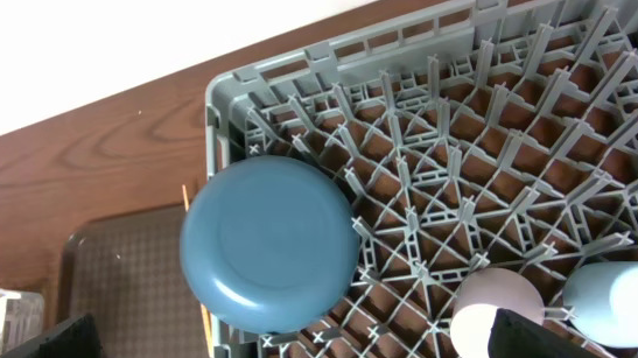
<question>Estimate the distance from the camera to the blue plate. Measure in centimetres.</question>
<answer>37.8</answer>
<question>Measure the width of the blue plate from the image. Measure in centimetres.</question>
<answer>18.2</answer>
